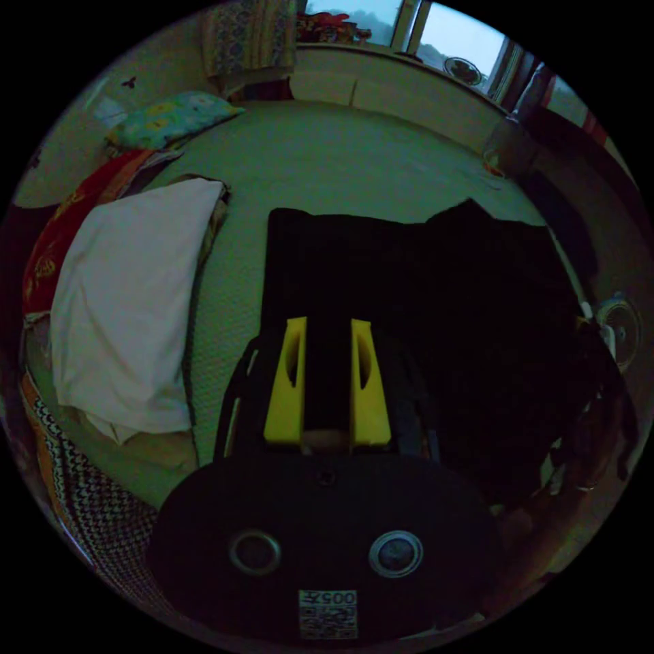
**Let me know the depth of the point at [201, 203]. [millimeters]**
about 250 mm

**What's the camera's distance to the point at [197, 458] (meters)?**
about 0.215 m

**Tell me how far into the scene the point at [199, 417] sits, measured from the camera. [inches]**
about 9.0 in

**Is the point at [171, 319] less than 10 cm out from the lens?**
no

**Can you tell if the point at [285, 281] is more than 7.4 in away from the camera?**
yes

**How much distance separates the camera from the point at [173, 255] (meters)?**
about 0.221 m

